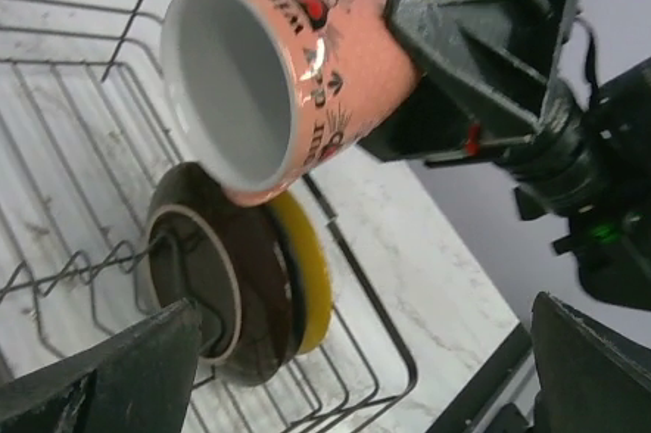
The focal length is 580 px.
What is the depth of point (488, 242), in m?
0.847
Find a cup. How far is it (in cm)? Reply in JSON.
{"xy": [284, 65], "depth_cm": 16.3}
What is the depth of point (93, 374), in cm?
9.5
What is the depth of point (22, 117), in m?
0.461
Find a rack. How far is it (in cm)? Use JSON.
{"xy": [33, 143], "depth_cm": 45.4}
